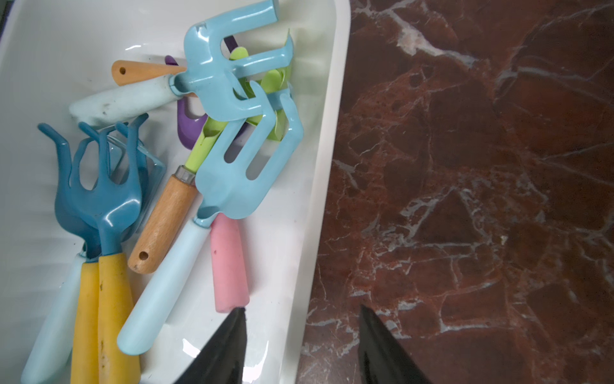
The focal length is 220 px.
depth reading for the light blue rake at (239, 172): 6 in
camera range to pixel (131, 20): 7 in
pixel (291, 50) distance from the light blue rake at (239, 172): 4 in
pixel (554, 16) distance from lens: 7 in
